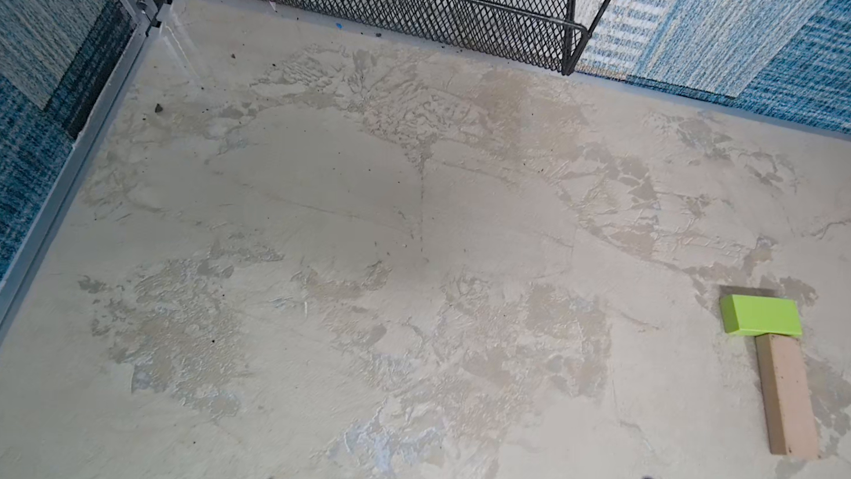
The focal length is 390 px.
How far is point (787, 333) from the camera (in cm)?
32.6
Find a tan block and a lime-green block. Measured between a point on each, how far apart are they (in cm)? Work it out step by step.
Tan block: at (793, 429), depth ≈ 30.4 cm
Lime-green block: at (754, 315), depth ≈ 32.7 cm
Offset across the image ≈ 8.3 cm
Depth offset = 32.7 - 30.4 = 2.3 cm
Straight-line distance = √(offset across the image² + depth offset²) = √(8.3² + 2.3²) = 8.6 cm
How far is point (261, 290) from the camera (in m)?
0.285
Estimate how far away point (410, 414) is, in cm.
27.4
